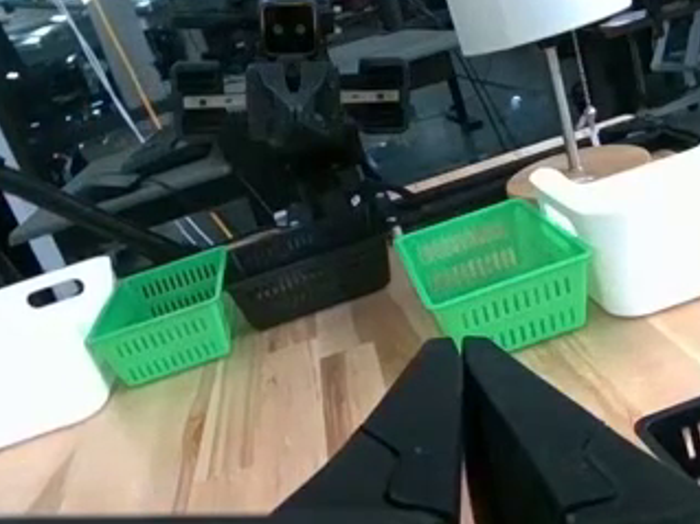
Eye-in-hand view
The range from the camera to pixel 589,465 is 6.5 centimetres.
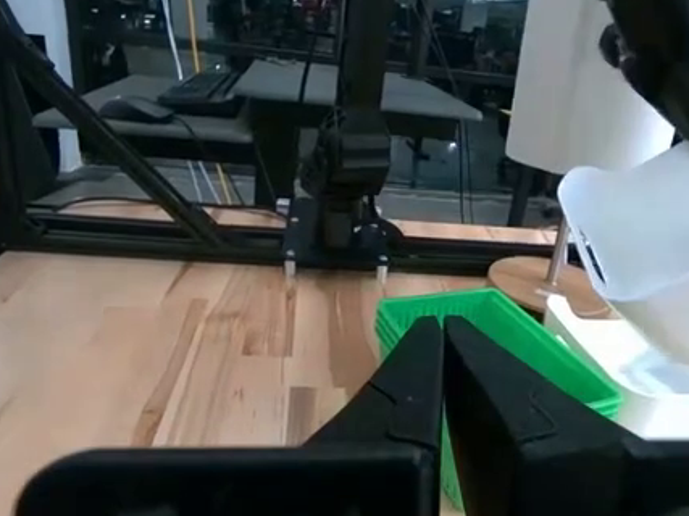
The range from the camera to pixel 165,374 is 42.7 centimetres.
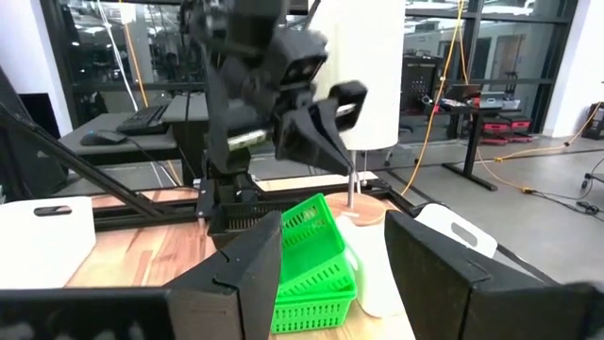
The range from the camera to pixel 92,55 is 296.8 centimetres.
